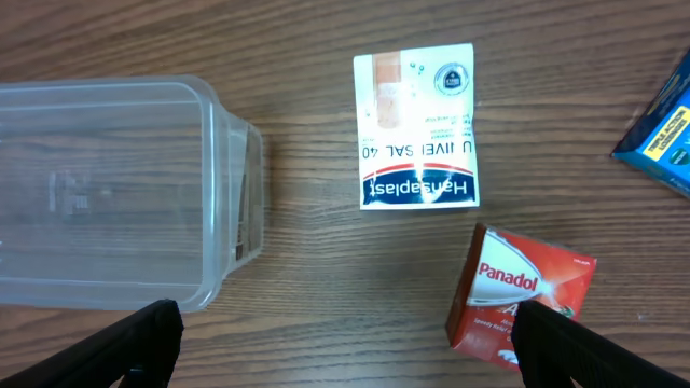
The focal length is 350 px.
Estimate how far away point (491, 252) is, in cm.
23.1
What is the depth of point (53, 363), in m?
0.06
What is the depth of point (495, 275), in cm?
23.1
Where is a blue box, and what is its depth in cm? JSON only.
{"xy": [663, 129], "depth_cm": 21.1}
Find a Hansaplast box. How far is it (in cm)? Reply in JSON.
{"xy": [419, 129], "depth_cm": 23.1}
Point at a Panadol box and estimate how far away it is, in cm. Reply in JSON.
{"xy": [523, 291], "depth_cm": 22.8}
